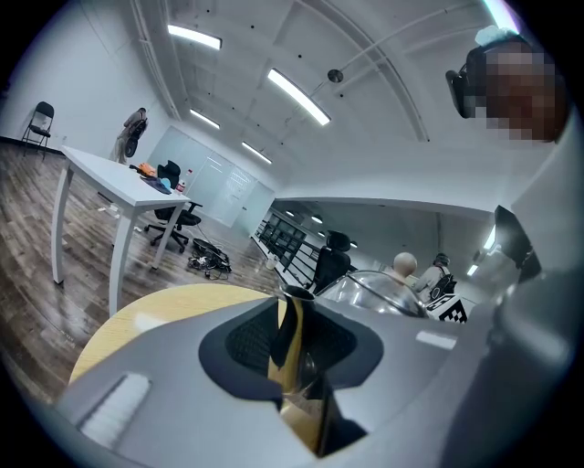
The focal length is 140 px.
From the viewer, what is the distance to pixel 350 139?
273.3 cm

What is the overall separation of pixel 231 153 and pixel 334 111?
4.39 m

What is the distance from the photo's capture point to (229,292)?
0.36 metres

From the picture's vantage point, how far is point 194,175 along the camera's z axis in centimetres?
447.2

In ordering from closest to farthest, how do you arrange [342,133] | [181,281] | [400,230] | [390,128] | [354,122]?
[181,281], [390,128], [354,122], [342,133], [400,230]

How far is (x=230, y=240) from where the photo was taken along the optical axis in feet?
12.20

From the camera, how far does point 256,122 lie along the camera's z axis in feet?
12.96

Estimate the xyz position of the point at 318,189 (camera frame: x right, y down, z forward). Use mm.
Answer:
(770, -1160, 3667)

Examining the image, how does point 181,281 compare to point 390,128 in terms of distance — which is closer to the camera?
point 181,281

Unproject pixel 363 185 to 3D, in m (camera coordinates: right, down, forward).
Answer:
(1.424, -0.902, 2.408)

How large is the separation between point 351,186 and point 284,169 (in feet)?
13.93

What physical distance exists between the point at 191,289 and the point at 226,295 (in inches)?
3.81

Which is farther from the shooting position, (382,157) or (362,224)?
(362,224)

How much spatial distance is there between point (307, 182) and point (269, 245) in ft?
9.11

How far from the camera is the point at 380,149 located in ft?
7.61

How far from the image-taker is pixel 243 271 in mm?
2281

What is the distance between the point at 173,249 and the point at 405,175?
3.60 metres

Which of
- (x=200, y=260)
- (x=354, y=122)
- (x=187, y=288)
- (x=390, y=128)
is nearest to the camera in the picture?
(x=187, y=288)

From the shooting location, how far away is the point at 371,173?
2.33 m

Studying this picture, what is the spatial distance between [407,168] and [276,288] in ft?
9.91

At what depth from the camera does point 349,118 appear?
7.381 feet

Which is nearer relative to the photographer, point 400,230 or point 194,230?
point 194,230

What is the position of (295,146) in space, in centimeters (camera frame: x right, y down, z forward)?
(17.9, -296.4, 435.6)
